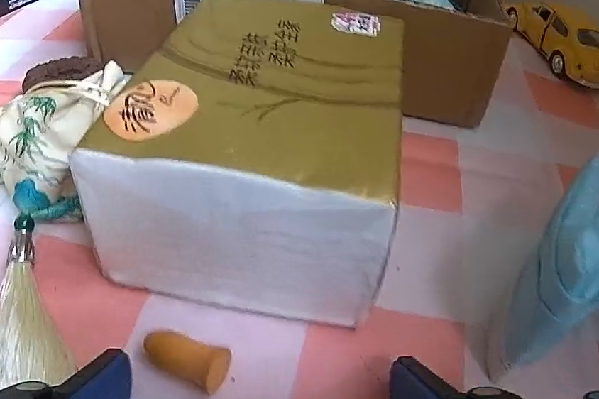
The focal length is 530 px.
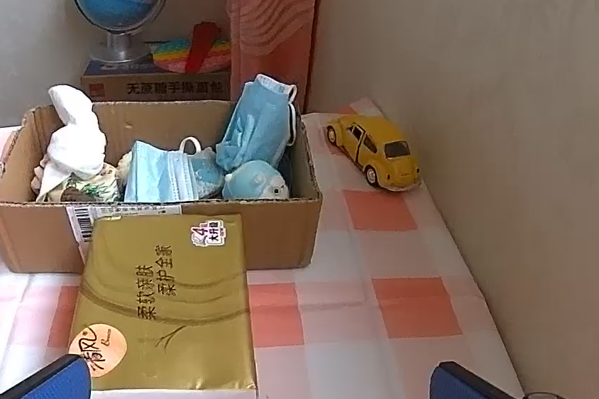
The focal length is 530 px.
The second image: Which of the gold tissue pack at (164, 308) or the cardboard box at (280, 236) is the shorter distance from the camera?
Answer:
The gold tissue pack
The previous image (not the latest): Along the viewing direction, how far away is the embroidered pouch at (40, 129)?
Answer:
Roughly 7.4 inches
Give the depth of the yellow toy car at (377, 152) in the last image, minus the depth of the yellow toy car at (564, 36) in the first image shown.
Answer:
5.8 inches
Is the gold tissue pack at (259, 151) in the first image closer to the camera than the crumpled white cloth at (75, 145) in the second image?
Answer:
Yes
